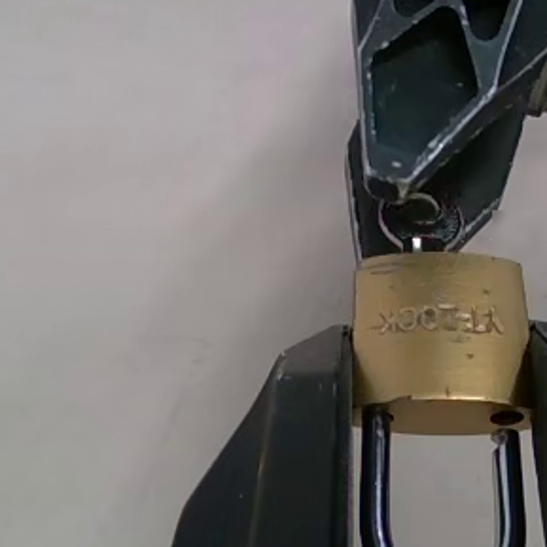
<question>To grasp the brass padlock located at column 440, row 318, what opening width is needed?</question>
<answer>Just about 22 mm.</answer>
